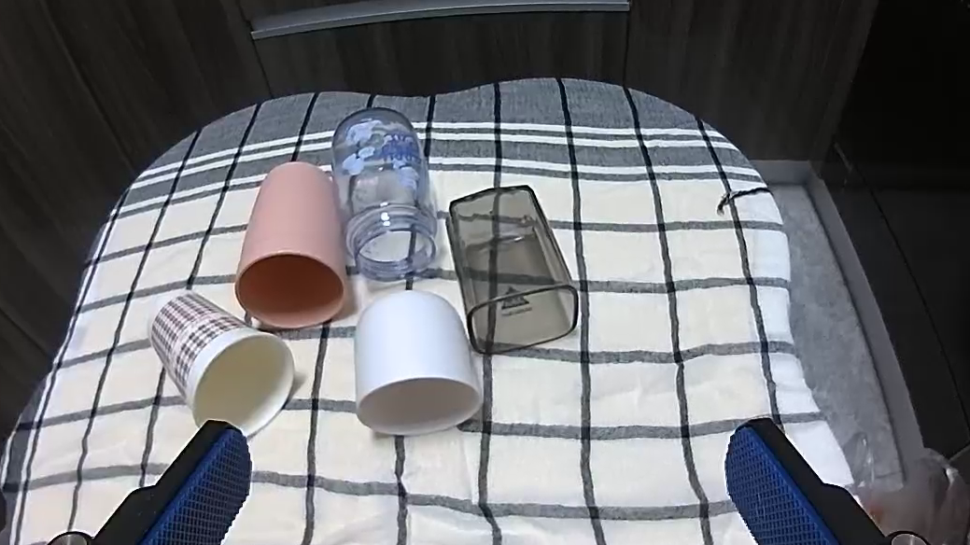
<question>Quick one: is the white cup @ [414, 362] under 1.4 inches wide?</question>
<answer>no</answer>
<question>Between the white cup @ [414, 362] and the pink cup @ [289, 282], which is further from where the shot was taken?</question>
<answer>pink cup</answer>
